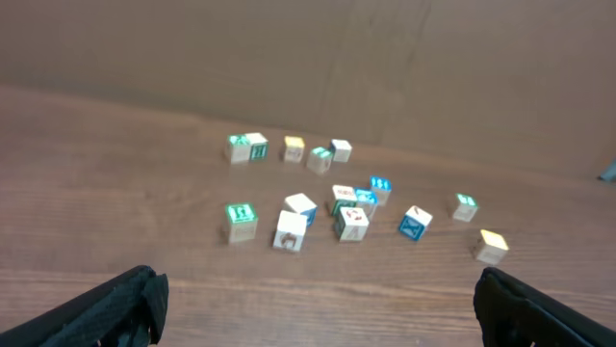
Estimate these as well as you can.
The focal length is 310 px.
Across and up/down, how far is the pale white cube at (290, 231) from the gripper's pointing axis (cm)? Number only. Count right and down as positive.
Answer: [-2.0, 13.2]
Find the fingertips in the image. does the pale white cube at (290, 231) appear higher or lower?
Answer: higher
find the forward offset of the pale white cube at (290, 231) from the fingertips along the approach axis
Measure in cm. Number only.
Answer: 20.6
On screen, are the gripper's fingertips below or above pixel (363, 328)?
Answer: above
